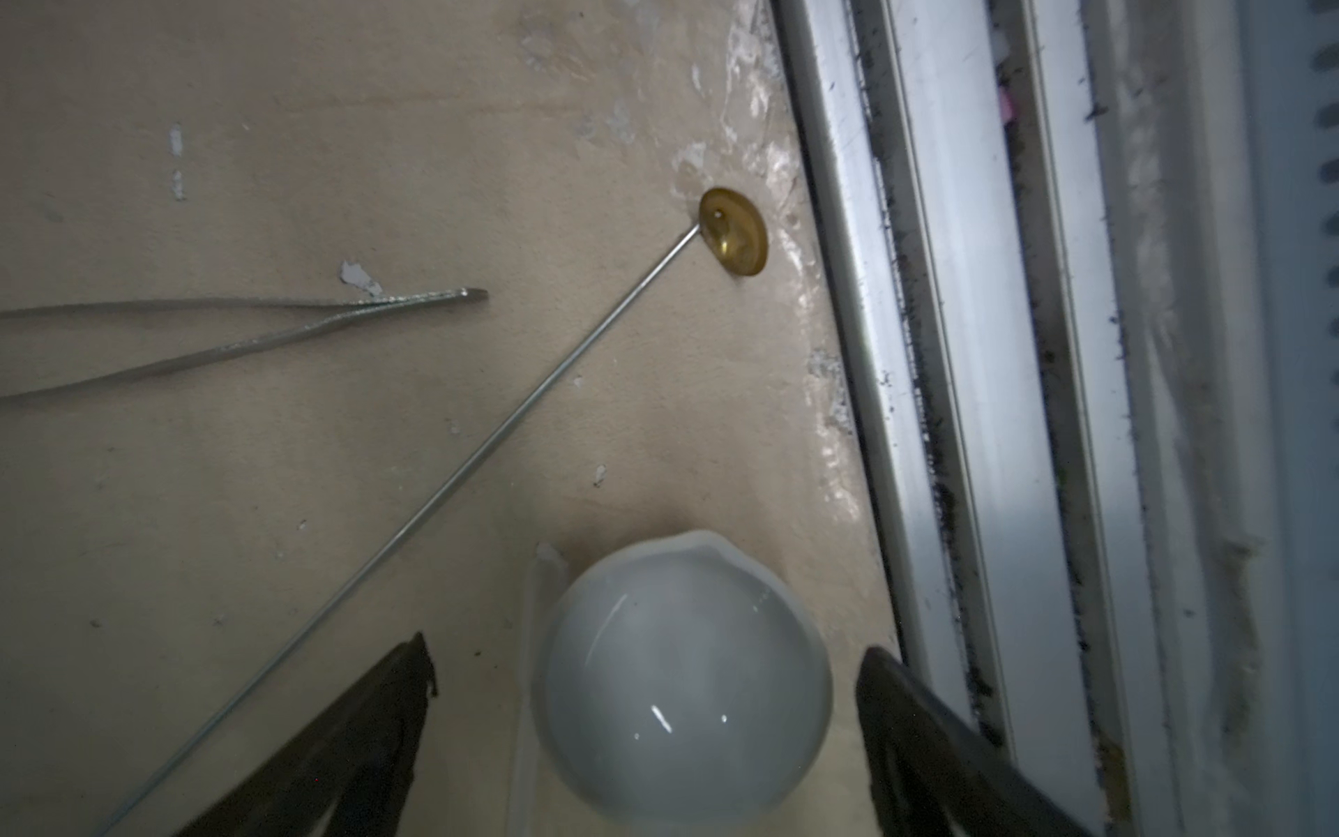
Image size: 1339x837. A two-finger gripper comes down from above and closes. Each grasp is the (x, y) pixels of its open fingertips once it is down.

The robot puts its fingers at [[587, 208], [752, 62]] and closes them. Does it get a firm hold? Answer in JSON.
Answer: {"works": false, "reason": "misses"}

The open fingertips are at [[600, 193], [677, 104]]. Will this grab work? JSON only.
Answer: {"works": false, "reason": "misses"}

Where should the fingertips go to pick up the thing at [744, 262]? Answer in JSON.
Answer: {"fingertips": [[678, 284], [786, 187]]}

